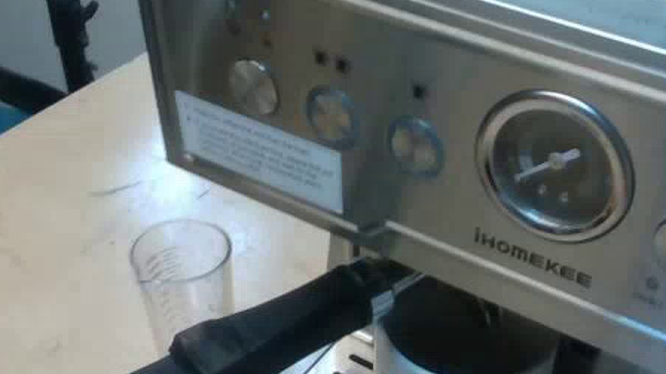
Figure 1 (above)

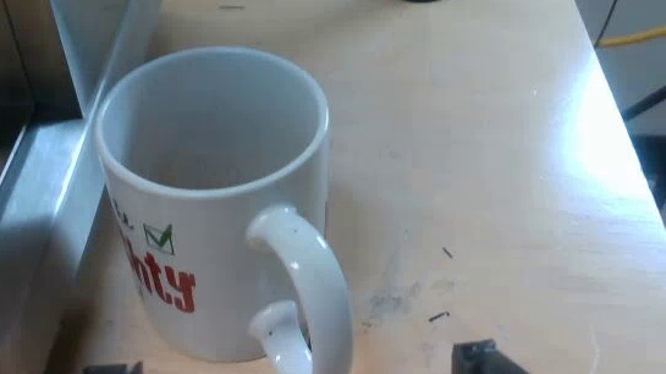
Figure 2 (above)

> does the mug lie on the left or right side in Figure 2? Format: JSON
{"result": "left"}
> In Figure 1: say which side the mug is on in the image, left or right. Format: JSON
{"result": "right"}
